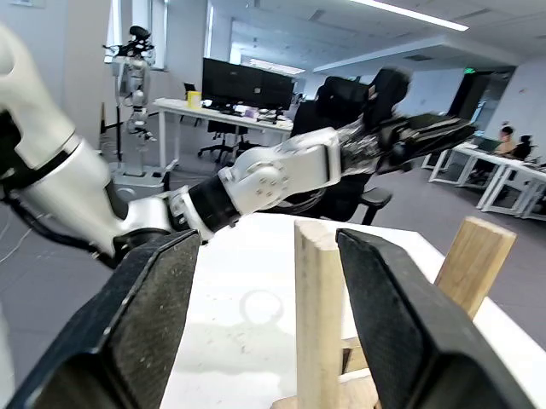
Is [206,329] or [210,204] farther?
[206,329]

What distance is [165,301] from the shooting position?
0.233ft

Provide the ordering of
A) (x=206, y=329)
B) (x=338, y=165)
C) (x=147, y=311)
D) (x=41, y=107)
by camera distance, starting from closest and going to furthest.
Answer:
(x=147, y=311), (x=41, y=107), (x=338, y=165), (x=206, y=329)

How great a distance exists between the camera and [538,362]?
40.2 cm

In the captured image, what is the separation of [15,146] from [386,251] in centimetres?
27.0

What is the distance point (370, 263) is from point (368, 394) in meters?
0.319

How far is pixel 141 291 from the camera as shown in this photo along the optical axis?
60mm

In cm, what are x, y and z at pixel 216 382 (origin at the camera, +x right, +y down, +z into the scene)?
(-6.2, 18.7, 30.1)

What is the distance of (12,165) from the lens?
0.201 meters

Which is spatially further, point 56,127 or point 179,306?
point 56,127

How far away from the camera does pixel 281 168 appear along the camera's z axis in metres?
0.269

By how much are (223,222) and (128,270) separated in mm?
219

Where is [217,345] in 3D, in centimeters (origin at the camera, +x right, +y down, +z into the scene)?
(-6.9, 16.4, 34.3)

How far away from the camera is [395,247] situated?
72 mm

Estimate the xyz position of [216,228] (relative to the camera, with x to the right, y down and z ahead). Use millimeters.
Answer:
(-60, 9, 286)

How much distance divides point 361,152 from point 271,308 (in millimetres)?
272

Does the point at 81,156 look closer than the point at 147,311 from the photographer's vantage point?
No

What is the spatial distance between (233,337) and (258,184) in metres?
0.221

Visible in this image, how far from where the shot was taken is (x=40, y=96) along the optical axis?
20.3 centimetres

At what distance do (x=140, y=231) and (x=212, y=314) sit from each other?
187mm

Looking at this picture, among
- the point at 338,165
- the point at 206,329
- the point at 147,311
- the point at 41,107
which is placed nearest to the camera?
the point at 147,311

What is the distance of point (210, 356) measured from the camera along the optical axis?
32.7 cm

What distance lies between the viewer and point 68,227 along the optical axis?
236 mm
